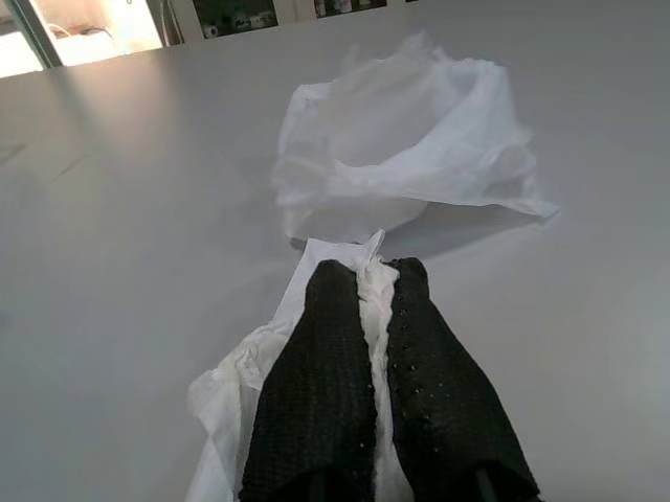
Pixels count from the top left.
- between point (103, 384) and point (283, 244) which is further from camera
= point (283, 244)
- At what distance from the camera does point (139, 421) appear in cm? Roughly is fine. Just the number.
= 10
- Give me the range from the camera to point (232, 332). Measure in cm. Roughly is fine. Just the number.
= 12
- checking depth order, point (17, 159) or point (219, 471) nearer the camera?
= point (219, 471)
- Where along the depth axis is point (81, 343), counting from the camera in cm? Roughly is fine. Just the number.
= 13
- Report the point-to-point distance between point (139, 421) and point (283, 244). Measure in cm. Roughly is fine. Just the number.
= 7
